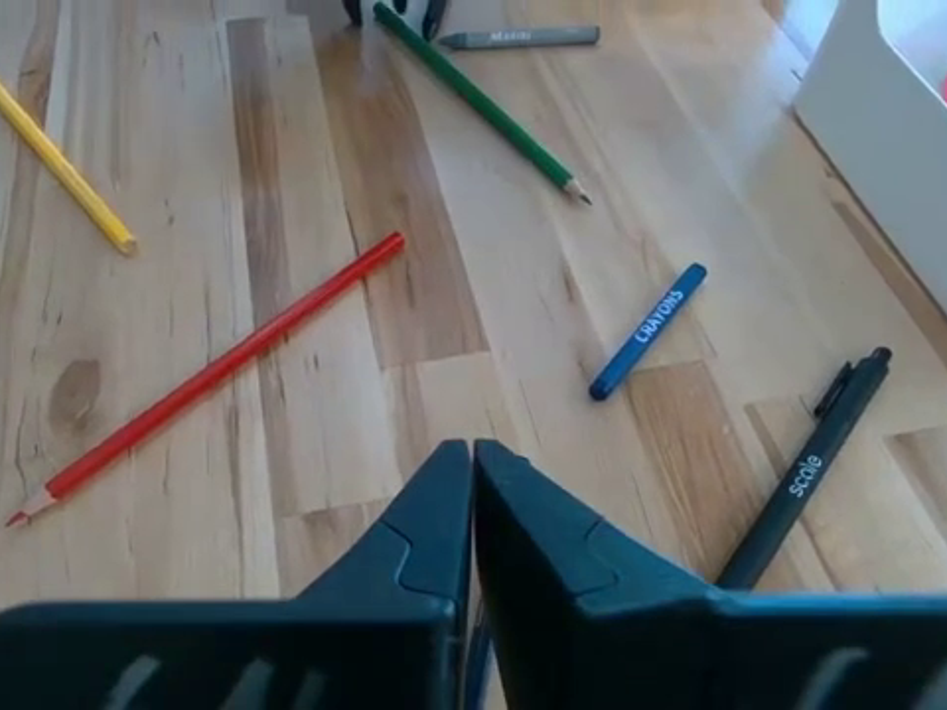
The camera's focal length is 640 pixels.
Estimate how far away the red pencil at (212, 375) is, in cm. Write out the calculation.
Actual size ≈ 17.4 cm
Edge pixels: (6, 525), (404, 237)
Size in pixels = √((404 - 6)² + (525 - 237)²) = 491 px
Depth = focal length · actual size / size in pixels = 640 · 17.4 / 491 = 22.7 cm
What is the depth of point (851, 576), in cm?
20.8
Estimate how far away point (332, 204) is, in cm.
28.0
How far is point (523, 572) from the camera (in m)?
0.074
